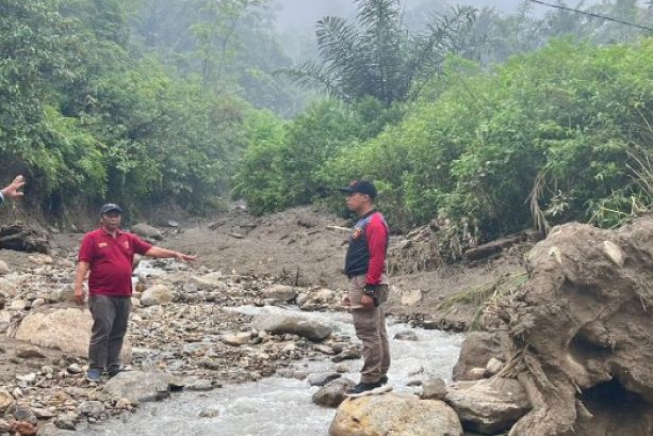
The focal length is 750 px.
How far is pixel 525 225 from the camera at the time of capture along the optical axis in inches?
608

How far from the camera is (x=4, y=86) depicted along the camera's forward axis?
2001 centimetres

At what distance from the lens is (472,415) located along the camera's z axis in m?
6.73

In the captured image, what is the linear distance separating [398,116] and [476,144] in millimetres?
11750

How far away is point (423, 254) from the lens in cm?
1610

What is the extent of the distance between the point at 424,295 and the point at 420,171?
16.6 feet

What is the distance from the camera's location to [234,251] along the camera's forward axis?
75.2ft

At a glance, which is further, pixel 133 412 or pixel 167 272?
pixel 167 272

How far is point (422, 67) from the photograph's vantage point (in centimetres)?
2882

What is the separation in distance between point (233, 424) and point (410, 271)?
9446 millimetres

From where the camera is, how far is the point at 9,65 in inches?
805

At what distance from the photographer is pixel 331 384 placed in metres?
7.96

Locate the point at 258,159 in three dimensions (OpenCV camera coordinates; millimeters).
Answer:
(-2912, -2459, 31310)

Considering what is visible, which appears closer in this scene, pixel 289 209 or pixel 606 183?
pixel 606 183

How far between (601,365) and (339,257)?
14.6 m

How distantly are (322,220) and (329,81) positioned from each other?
7265 millimetres

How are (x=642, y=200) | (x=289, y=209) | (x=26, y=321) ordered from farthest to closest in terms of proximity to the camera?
(x=289, y=209), (x=642, y=200), (x=26, y=321)

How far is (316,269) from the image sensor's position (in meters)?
18.6

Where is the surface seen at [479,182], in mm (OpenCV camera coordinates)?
(2981, -694, 15525)

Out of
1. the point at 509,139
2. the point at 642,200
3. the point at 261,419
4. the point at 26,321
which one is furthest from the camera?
the point at 509,139

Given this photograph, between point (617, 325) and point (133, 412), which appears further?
point (133, 412)

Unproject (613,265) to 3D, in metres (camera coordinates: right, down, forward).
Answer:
(1.56, 0.27, 4.43)

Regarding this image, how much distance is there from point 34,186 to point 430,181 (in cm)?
1264
